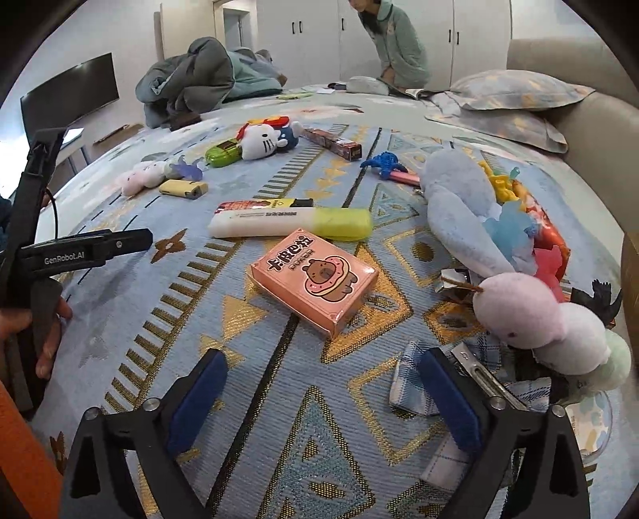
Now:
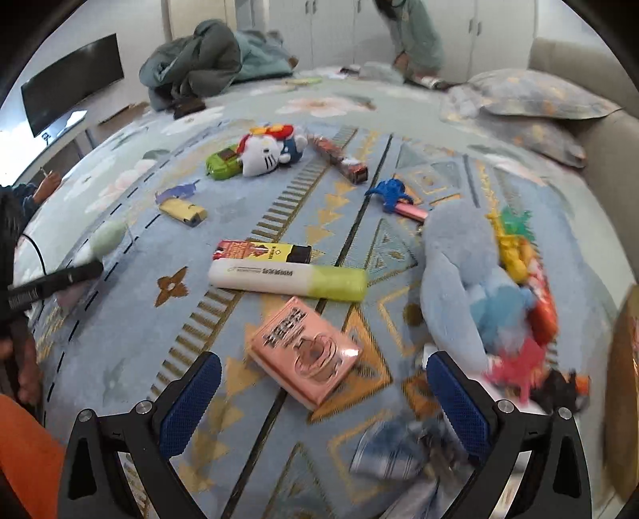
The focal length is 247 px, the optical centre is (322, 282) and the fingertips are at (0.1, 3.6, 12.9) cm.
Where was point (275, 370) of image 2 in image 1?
[281, 294]
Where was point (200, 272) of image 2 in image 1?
[200, 232]
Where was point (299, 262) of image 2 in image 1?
[302, 207]
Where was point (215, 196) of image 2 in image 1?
[215, 177]
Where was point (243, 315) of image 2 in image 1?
[245, 258]
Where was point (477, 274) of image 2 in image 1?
[480, 206]
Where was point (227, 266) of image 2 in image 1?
[229, 215]
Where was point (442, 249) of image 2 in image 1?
[442, 184]
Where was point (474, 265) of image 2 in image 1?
[475, 196]
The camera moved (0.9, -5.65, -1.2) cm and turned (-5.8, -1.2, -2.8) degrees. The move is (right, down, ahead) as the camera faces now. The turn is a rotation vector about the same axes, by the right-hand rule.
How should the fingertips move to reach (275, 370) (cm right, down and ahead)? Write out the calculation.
In image 1: (281, 294)
Lens distortion: small
Without the rotation = (281, 294) rotated by (5.8, 1.2, 2.8) degrees = (286, 267)
Parallax in y = 267 − 370 = -103 px
Pixels from centre = 267 − 282 = -15 px
Depth = (focal length × move down − pixels from centre × move ahead) / parallax = (247 × (-5.65) − (-15) × (-1.2)) / (-103) = (-1395.55 − 18) / (-103) = -1413.55 / (-103) = 13.7 cm
Right of the camera ≈ -2.8 cm
Down from the camera ≈ 5.2 cm
From the fingertips = (right, down, depth) − fingertips = (-2.8, 5.2, 13.7) − (0.1, 3.6, 12.9) = (-2.9, 1.6, 0.8) cm
If I closed now, would that point be between the fingertips? maybe
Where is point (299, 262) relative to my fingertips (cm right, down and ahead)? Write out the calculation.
In image 1: (302, 207)
Lens distortion: small
Without the rotation = (302, 207) rotated by (5.8, 1.2, 2.8) degrees = (311, 178)
Parallax in y = 178 − 262 = -84 px
Pixels from centre = 178 − 282 = -104 px
Depth = (focal length × move down − pixels from centre × move ahead) / parallax = (247 × (-5.65) − (-104) × (-1.2)) / (-84) = (-1395.55 − 124.8) / (-84) = -1520.35 / (-84) = 18.1 cm
Right of the camera = (x − centre x) × depth / focal length = (299 − 322) × 18.1 / 247 = -1.7 cm
Down from the camera = (y − centre y) × depth / focal length = (262 − 282) × 18.1 / 247 = -1.5 cm
From the fingertips = (right, down, depth) − fingertips = (-1.7, -1.5, 18.1) − (0.1, 3.6, 12.9) = (-1.8, -5.1, 5.2) cm
If I closed now, would that point be between the fingertips? no
